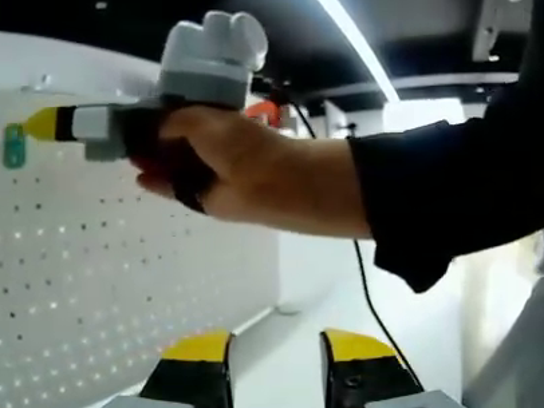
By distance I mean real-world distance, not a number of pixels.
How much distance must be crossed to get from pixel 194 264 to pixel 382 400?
36.4 centimetres

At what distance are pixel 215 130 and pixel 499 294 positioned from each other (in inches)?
27.03

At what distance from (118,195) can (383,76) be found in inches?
173.77

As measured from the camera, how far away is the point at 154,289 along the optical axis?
332 mm

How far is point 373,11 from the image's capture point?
2585mm

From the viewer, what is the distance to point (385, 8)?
2.50m

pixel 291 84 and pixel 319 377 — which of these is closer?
pixel 319 377

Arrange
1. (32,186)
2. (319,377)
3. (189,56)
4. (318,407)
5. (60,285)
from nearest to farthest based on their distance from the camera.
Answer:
1. (189,56)
2. (32,186)
3. (60,285)
4. (318,407)
5. (319,377)

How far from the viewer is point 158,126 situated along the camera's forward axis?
0.17 m

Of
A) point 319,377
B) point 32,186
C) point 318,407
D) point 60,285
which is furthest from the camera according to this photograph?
point 319,377

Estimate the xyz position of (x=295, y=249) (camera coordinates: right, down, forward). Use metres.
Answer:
(0.092, 0.178, 1.107)

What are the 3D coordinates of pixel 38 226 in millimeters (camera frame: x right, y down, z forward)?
(-227, 23, 208)

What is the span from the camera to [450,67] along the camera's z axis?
3.65m

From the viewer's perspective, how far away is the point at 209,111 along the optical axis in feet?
0.56

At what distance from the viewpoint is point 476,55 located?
9.714 feet

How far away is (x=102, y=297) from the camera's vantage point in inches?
10.54

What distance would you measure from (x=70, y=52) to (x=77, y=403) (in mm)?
2829

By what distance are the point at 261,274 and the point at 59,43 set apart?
9.106 ft

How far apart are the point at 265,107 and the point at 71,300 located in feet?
15.02

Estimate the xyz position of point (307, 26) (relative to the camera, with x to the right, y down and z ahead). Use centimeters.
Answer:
(41.3, -207.4, 284.5)

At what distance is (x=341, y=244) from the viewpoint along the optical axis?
115.7cm

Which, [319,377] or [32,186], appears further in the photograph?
[319,377]

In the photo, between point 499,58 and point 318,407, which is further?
point 499,58
